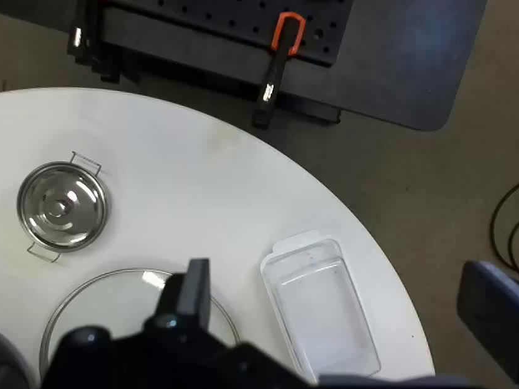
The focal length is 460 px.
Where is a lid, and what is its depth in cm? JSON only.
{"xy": [61, 205], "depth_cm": 49.8}
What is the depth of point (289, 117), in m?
1.282
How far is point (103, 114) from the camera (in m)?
0.525
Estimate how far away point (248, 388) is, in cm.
8.6
